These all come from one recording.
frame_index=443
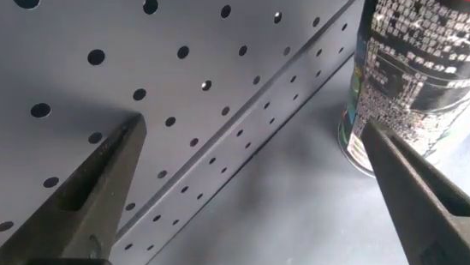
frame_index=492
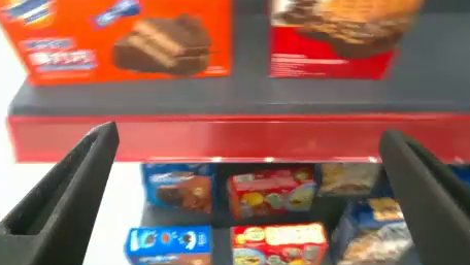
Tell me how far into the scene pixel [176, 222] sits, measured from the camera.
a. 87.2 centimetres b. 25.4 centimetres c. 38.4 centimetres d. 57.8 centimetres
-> d
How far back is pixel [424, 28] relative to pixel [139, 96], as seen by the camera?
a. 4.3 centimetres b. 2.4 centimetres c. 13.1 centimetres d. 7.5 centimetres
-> d
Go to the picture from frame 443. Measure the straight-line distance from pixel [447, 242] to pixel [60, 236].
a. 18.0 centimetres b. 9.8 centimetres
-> b
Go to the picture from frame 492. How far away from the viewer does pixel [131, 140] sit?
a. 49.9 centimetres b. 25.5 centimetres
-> b
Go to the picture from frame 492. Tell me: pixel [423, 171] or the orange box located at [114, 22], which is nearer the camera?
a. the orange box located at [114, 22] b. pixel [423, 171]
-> b
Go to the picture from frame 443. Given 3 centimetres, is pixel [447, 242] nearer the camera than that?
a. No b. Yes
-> a
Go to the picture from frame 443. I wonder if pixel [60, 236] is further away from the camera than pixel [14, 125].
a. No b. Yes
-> a
